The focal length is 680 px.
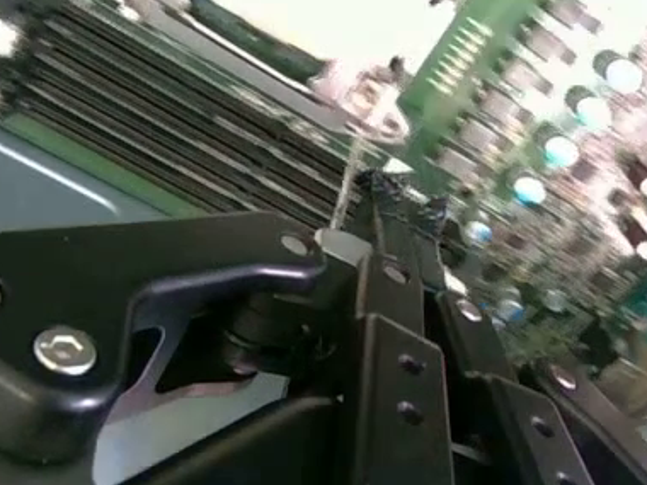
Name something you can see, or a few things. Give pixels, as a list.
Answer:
- thin silvery locking lever (344,198)

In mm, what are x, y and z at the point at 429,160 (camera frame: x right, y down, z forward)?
(33, -25, 208)

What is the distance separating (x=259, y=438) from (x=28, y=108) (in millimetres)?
162

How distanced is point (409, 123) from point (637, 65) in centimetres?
6.7

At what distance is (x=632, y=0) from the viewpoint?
18.4cm

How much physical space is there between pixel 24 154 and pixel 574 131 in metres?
0.166

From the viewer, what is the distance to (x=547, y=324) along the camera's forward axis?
0.774ft

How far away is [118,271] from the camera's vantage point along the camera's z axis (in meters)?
0.087

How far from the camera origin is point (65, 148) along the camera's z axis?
211mm

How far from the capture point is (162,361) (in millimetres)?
98

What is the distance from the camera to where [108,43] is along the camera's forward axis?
0.194 metres

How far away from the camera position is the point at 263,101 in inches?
7.94

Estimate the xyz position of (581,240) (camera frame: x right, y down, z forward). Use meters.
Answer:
(0.085, 0.000, 0.219)

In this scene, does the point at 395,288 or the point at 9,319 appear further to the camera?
the point at 395,288

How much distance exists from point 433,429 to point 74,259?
49 mm

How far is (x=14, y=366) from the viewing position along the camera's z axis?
67 mm

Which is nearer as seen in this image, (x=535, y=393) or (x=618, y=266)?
(x=535, y=393)
